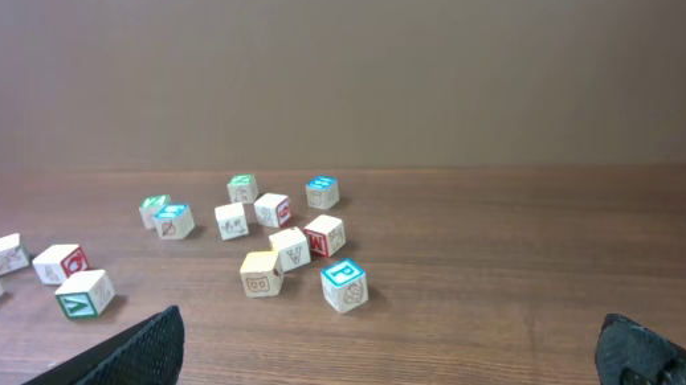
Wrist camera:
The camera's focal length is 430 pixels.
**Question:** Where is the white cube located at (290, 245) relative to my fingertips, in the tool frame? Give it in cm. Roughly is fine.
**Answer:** In the end effector's own frame, reaching the white cube located at (290, 245) takes a move of 10 cm left, 17 cm down and 28 cm forward.

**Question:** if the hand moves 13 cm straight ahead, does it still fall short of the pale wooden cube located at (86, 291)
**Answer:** Yes

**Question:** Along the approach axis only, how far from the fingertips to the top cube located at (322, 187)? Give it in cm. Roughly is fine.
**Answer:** The top cube located at (322, 187) is 41 cm ahead.

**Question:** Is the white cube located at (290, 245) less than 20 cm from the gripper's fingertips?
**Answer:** No

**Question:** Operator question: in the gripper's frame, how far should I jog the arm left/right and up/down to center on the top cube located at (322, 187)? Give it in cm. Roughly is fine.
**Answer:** The in-plane displacement from the gripper axis to the top cube located at (322, 187) amounts to 9 cm left and 16 cm down.

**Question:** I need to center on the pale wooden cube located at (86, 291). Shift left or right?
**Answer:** That's left.

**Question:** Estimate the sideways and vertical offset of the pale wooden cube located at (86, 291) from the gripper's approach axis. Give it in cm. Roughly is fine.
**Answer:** To line the gripper up with the pale wooden cube located at (86, 291) in its own frame, it should move 27 cm left and 18 cm down.

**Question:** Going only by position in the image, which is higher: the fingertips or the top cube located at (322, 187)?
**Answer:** The top cube located at (322, 187) is higher in the image.

